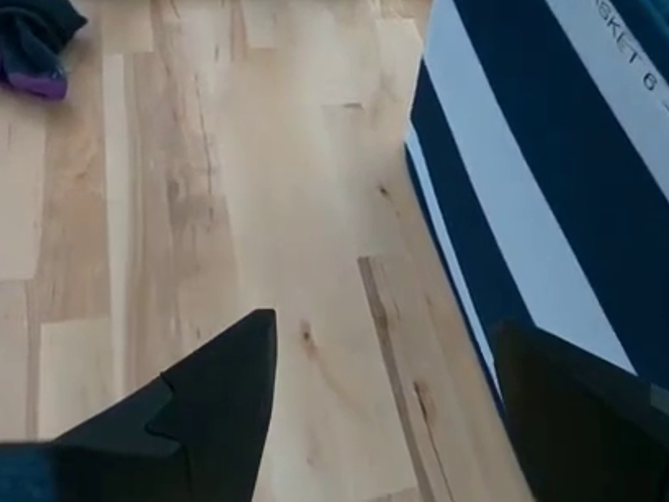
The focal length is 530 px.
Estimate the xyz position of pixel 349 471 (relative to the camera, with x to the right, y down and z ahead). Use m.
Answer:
(0.009, 0.140, 0.336)

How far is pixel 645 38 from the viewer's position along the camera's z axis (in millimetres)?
180

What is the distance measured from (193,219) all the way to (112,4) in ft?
0.83

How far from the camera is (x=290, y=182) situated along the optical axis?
17.13 inches

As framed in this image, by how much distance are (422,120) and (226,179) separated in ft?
0.54

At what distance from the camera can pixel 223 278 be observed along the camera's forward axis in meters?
0.39

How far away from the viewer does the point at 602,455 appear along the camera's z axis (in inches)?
2.78

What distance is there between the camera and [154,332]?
1.176ft

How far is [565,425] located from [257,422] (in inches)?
1.91

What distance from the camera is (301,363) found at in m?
0.36

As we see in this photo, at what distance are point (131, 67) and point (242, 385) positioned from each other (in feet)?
1.51

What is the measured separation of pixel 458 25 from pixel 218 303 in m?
0.24

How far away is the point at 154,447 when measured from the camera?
56mm

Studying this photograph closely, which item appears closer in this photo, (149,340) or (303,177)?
(149,340)

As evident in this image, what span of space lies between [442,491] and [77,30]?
1.521ft

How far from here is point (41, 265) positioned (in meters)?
0.37

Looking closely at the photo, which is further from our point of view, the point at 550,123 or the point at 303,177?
the point at 303,177

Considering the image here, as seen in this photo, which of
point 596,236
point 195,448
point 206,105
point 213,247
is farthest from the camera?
point 206,105

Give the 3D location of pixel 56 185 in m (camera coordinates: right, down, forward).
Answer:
(-0.210, -0.049, 0.399)

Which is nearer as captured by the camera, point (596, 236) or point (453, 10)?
point (596, 236)

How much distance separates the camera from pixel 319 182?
0.44 m

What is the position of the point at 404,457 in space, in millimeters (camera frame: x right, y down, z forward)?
(46, 135, 346)

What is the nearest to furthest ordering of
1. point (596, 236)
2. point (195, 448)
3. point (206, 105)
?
point (195, 448) → point (596, 236) → point (206, 105)
